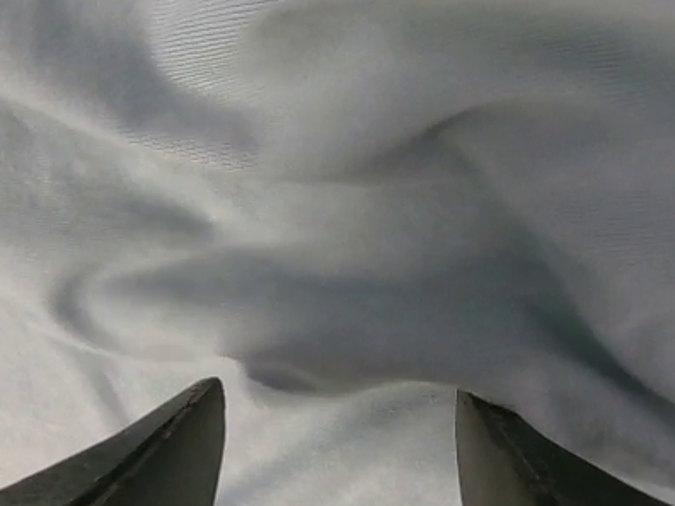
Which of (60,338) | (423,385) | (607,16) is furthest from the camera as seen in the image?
(60,338)

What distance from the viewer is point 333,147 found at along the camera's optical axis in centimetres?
12.6

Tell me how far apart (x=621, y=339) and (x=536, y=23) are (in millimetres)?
60

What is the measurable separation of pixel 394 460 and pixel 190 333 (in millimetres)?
60

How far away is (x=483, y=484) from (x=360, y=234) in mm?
55

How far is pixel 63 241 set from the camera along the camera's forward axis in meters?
0.169

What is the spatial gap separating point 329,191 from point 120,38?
0.167 feet

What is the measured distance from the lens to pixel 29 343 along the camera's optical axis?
19.5 cm

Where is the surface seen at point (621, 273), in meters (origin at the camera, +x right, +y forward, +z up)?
(0.050, 0.117, -0.004)

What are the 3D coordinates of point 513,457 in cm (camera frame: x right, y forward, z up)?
(2.5, 9.3, -2.9)

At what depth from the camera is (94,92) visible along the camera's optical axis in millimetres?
144

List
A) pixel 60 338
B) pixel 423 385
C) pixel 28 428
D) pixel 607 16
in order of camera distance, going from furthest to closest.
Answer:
pixel 28 428
pixel 60 338
pixel 423 385
pixel 607 16

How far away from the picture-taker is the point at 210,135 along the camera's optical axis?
0.446 feet

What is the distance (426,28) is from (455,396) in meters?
0.077

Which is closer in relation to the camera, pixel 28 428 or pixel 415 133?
pixel 415 133

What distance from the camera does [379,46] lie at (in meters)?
0.116

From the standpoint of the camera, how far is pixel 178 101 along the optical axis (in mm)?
136

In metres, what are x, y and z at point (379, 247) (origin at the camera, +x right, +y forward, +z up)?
(0.009, 0.137, 0.001)

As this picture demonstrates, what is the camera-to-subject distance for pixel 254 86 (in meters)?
0.128

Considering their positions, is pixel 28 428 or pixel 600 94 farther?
pixel 28 428

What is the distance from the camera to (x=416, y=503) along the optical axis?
169mm

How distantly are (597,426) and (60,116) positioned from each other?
13.2cm

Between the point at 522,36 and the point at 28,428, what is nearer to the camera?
the point at 522,36
